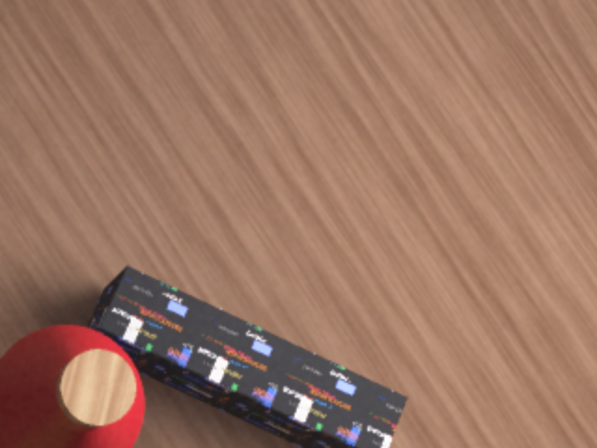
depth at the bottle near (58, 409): 554 millimeters
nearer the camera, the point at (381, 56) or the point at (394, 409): The point at (394, 409)
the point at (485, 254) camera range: 918 millimeters
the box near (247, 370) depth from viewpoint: 764 millimeters
